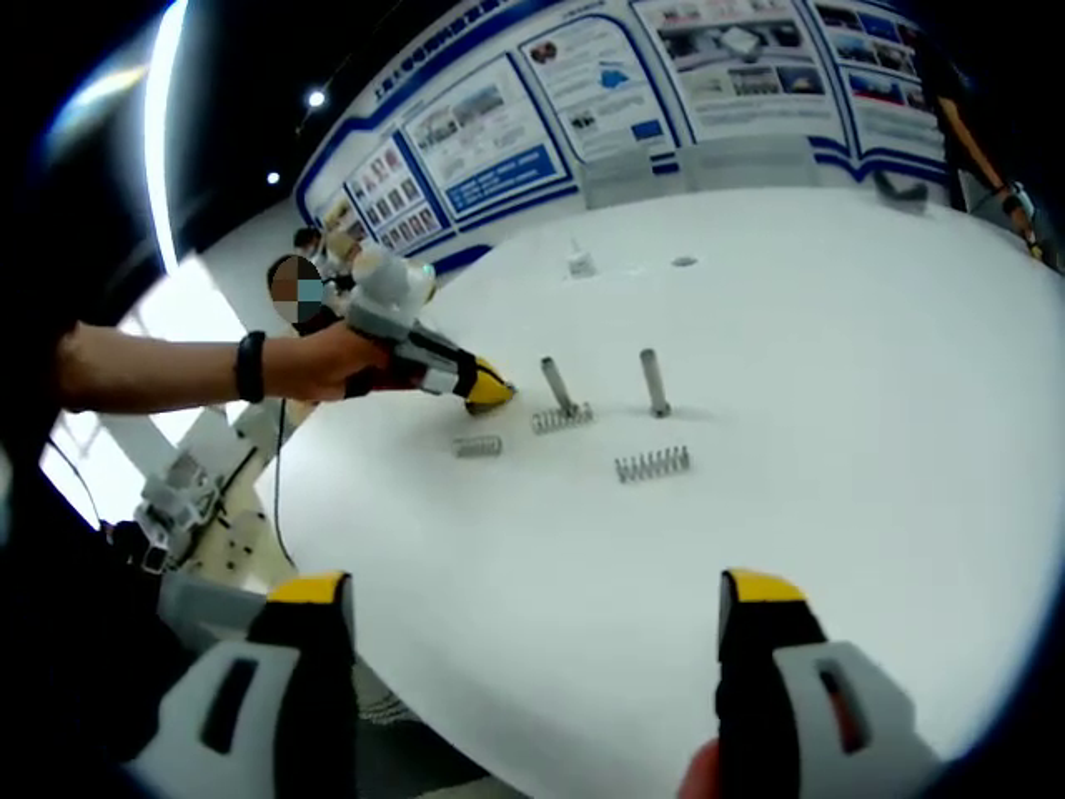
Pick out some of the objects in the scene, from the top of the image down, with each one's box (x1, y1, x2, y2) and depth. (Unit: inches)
- poster board: [403, 55, 569, 218]; 75.6 in
- poster board: [344, 136, 444, 251]; 102.5 in
- black wristband: [235, 331, 266, 404]; 8.8 in
- metal rod: [641, 348, 671, 418]; 10.3 in
- metal rod: [541, 356, 577, 414]; 11.1 in
- metal spring: [532, 403, 594, 434]; 12.3 in
- metal spring: [453, 434, 503, 458]; 12.5 in
- metal spring: [614, 446, 691, 484]; 8.6 in

